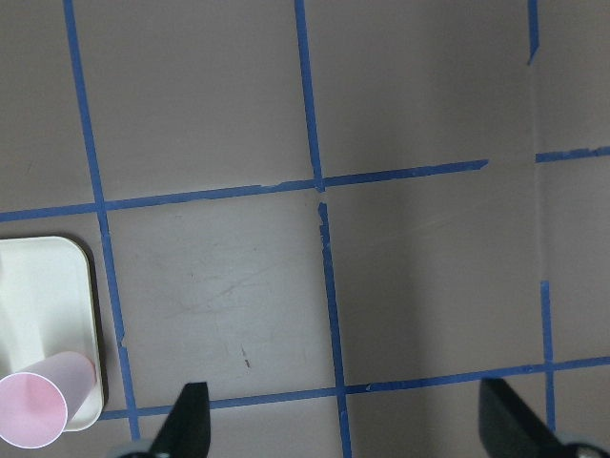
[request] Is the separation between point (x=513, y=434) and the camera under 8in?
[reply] yep
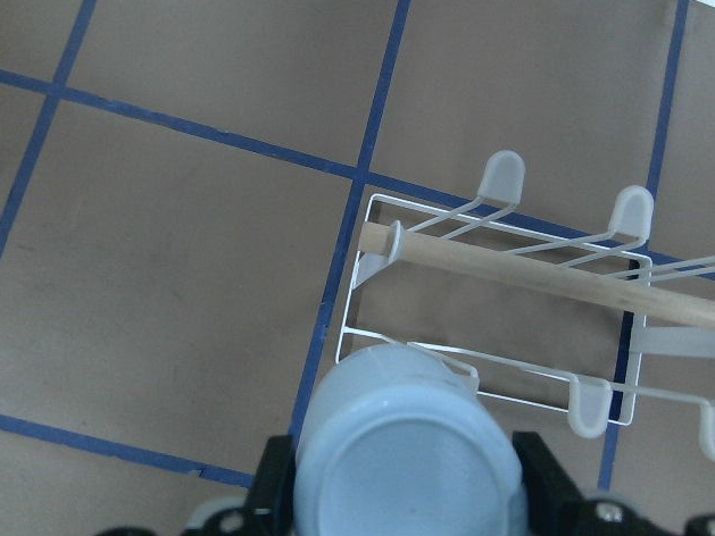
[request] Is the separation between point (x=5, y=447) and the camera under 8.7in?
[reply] nope
